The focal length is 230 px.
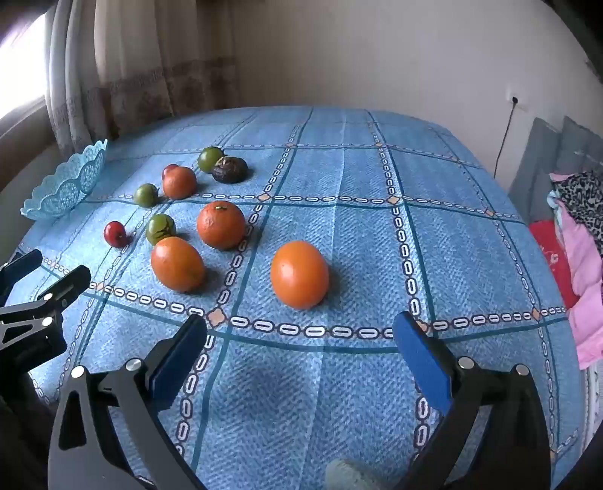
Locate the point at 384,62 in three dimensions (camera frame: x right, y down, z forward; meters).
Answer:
(0.395, -0.869, 0.769)

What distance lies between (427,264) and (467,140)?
4.164 ft

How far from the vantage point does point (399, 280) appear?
149 millimetres

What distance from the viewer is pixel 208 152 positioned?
0.815 ft

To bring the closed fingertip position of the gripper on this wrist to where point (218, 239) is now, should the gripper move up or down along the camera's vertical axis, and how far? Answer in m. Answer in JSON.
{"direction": "up", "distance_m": 0.043}

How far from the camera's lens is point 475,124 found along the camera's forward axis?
32.91 inches

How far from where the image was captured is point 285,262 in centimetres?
13.2

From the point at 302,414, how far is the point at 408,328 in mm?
68

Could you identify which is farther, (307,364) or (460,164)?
(460,164)

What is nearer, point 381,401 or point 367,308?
point 381,401

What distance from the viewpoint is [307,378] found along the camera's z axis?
111 mm

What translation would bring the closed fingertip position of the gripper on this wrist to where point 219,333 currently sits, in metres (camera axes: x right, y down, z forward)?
(-0.050, 0.016, 0.002)

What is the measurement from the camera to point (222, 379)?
11.1cm

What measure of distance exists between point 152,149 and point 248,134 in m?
0.188

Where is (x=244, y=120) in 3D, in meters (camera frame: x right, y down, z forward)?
(-0.112, -0.261, 0.409)

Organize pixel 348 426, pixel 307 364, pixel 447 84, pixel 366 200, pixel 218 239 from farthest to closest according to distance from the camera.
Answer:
pixel 447 84 → pixel 366 200 → pixel 218 239 → pixel 307 364 → pixel 348 426

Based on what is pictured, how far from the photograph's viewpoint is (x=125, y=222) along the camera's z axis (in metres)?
0.207

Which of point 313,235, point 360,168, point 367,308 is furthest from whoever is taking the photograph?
point 360,168

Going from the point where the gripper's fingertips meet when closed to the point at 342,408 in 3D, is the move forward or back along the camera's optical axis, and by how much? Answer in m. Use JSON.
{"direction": "back", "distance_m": 0.031}

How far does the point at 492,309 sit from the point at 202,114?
65.8 centimetres

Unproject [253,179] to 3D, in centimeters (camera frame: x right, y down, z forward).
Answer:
(-5.1, -7.8, 24.8)

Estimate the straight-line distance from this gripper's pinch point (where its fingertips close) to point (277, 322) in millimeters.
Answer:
18

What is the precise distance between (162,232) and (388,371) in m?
0.191

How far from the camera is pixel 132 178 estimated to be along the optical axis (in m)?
0.273

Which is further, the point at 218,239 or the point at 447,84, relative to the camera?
the point at 447,84

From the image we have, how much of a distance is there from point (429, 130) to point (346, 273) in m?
0.386

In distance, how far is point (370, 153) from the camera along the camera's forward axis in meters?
0.274
